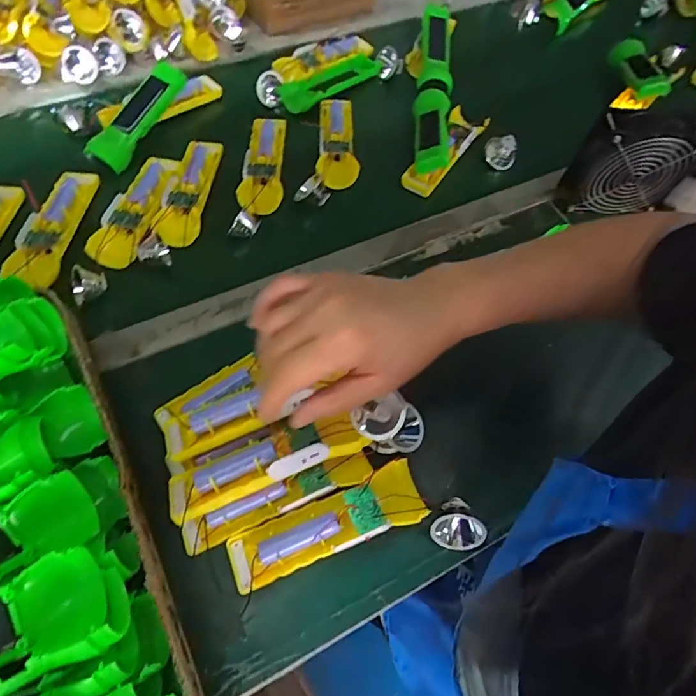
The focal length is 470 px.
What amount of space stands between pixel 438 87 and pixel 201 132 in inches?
13.44

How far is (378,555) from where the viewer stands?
396mm

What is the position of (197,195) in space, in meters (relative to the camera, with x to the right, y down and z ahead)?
(-0.176, -0.178, 0.547)

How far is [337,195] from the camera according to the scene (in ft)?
1.88

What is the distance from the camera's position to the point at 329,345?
26.0cm

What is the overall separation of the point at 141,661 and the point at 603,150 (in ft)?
2.04

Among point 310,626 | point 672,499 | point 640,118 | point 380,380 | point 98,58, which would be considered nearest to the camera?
point 672,499

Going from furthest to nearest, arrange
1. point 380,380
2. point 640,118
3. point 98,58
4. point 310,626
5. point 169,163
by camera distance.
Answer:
1. point 98,58
2. point 169,163
3. point 640,118
4. point 310,626
5. point 380,380

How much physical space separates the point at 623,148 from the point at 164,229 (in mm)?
517

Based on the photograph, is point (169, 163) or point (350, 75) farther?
point (350, 75)

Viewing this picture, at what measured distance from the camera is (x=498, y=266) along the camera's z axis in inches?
12.74

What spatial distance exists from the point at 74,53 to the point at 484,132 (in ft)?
1.86

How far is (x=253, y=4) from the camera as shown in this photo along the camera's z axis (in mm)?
720

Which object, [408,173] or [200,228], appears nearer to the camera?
[200,228]

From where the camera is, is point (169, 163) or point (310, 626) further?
point (169, 163)

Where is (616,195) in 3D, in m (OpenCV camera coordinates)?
(0.330, -0.187, 0.569)

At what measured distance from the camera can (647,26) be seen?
0.87 metres

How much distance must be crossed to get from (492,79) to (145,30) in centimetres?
55.2

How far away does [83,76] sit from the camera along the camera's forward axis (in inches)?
25.73

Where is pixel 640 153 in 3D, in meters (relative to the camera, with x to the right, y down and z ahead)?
(0.324, -0.216, 0.511)

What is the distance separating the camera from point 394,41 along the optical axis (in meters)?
0.77

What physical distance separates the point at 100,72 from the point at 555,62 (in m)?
0.72

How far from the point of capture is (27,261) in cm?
49.0
